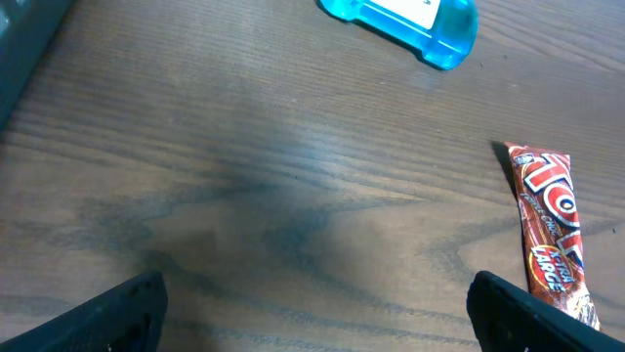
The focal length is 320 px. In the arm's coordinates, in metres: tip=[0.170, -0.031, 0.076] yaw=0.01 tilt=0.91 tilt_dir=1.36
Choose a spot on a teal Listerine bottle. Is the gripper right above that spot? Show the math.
Teal Listerine bottle: at (433, 24)
Spot straight below the gripper: (268, 301)
Gap right in the picture: about 0.111 m
Gap up in the picture: about 0.205 m
Picture right, in the arm's axes = (cos(yaw), sin(yaw)) = (cos(0.01), sin(0.01)) = (1.000, 0.010)
Picture up, in the arm's axes = (-sin(yaw), cos(yaw)) = (-0.010, 1.000)
Move = gap right * picture right + gap up * picture up = 0.111 * (1.000, 0.010) + 0.205 * (-0.010, 1.000) = (0.109, 0.206) m
New position = tip + move = (0.170, -0.031) + (0.109, 0.206) = (0.279, 0.175) m
Length of the move = sqrt(0.109^2 + 0.206^2) = 0.233 m
Lined up (within 0.02 m)? 0.233 >= 0.02, so no
